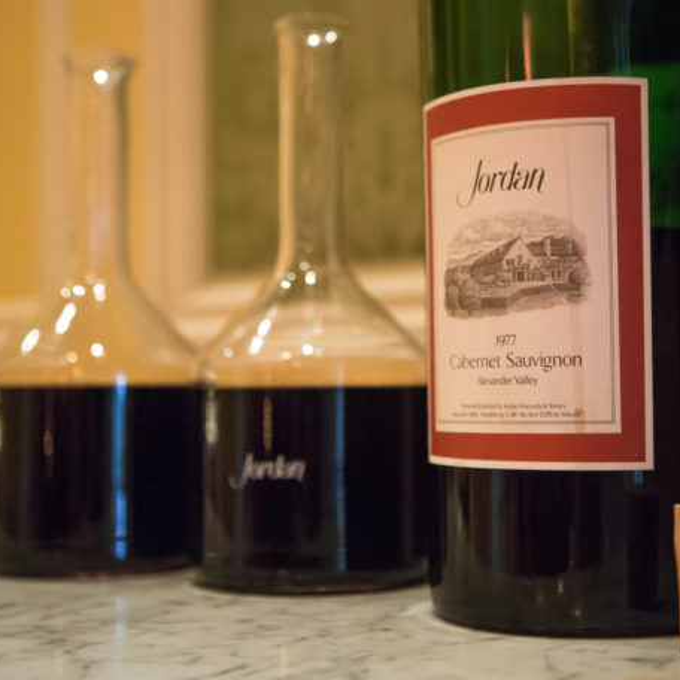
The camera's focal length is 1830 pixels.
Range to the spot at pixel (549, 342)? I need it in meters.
0.620 m
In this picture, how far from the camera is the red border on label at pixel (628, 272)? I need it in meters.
0.620 m
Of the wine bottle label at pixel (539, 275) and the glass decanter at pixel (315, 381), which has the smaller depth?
the wine bottle label
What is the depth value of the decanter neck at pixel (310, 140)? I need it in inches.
31.2 in
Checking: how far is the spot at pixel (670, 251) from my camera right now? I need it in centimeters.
62.9 cm
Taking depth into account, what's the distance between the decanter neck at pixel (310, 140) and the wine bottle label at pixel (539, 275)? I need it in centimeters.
20.3 cm
